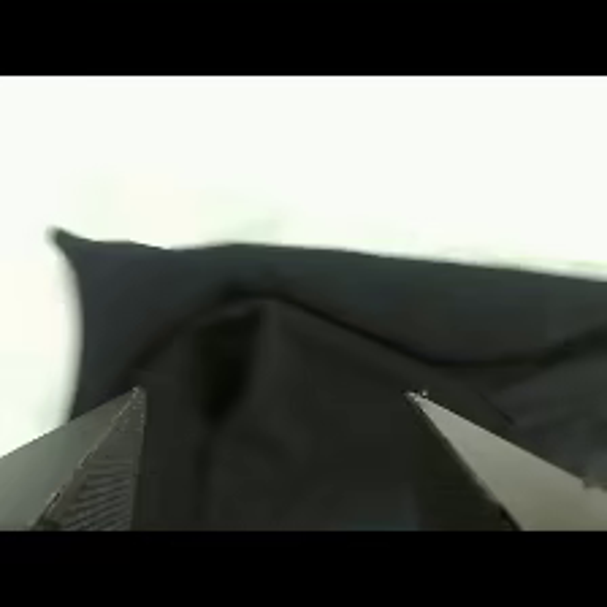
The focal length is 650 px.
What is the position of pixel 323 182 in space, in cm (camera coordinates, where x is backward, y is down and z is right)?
(-30.2, -6.1, 1.9)

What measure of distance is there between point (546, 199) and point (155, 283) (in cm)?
23.0

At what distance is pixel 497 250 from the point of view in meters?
0.362

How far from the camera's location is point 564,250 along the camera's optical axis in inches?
15.23

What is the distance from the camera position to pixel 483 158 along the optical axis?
0.341 m

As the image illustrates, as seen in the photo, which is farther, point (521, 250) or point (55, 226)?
point (521, 250)

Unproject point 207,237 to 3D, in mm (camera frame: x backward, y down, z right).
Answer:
(-282, -33, -33)

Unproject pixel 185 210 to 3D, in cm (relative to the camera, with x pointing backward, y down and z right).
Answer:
(-27.5, -4.4, -4.1)

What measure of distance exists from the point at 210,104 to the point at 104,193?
5.7 cm

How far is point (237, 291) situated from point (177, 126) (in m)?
0.075

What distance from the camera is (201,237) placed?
0.281 metres

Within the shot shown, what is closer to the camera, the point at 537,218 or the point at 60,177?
the point at 60,177

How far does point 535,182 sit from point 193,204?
200 mm

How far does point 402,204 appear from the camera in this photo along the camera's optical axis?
325mm

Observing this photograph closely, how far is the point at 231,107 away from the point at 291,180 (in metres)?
0.042

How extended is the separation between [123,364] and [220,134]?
105 mm

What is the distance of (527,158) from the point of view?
1.163ft

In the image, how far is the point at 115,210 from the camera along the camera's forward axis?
26.1 centimetres

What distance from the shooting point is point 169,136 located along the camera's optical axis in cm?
26.3

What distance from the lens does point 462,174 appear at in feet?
1.106
